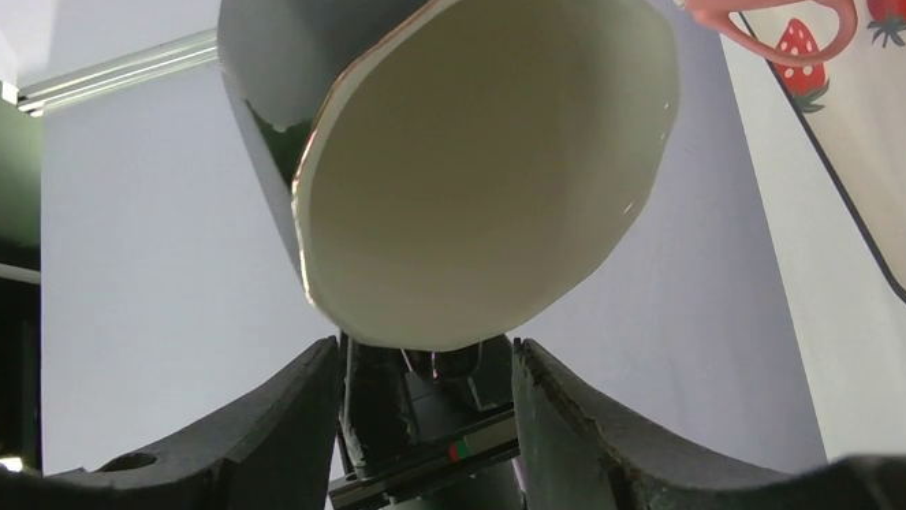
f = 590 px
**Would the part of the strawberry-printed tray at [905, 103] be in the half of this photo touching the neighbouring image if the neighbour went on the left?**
No

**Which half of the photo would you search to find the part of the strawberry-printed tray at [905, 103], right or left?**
Right

